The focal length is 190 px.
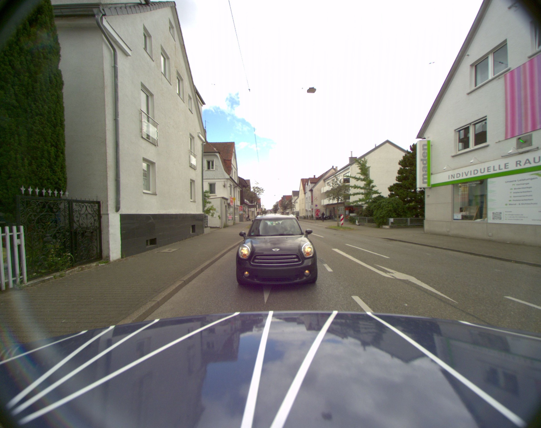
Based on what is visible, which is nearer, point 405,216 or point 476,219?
point 476,219

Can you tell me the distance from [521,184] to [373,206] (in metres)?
10.9

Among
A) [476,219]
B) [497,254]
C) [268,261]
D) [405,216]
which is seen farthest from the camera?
[405,216]

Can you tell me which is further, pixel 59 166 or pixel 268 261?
pixel 59 166

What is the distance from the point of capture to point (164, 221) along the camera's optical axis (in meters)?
8.95

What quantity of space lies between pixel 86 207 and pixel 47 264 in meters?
1.69

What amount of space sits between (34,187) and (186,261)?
13.2 ft

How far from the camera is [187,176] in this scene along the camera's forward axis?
11.6m

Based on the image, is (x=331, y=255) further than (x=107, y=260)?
Yes

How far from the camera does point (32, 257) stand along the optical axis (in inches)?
171

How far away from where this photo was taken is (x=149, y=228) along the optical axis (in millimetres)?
7755

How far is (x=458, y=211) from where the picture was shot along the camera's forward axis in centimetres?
1114

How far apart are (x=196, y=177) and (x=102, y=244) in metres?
8.11

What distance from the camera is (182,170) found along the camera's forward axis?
10.9m

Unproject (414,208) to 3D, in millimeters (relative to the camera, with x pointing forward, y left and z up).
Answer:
(17304, -13023, 712)

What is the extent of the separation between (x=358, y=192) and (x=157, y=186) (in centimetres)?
2896

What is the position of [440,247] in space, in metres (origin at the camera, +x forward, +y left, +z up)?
(8.86, -7.90, -1.46)

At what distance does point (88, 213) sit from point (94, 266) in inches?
62.3

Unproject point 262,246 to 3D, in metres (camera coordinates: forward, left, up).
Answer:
(4.21, 0.20, -0.68)

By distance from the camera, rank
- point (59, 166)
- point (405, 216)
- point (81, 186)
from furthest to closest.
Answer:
point (405, 216) → point (81, 186) → point (59, 166)

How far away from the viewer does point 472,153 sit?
394 inches

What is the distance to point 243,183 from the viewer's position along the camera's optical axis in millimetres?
39776

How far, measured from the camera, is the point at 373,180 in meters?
25.6
